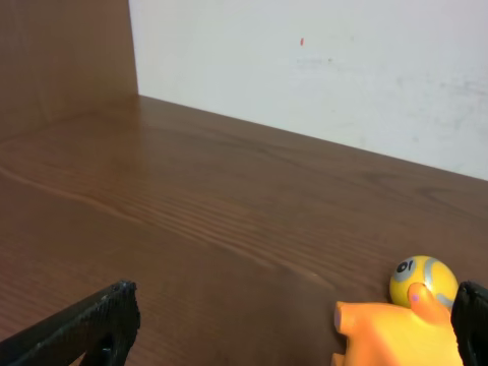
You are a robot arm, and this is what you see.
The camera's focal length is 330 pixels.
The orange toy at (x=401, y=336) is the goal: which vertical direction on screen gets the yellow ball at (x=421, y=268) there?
Down
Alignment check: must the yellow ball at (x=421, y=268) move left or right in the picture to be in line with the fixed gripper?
Left
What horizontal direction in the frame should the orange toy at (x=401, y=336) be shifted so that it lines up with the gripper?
Left
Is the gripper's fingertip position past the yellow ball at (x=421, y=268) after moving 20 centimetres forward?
Yep
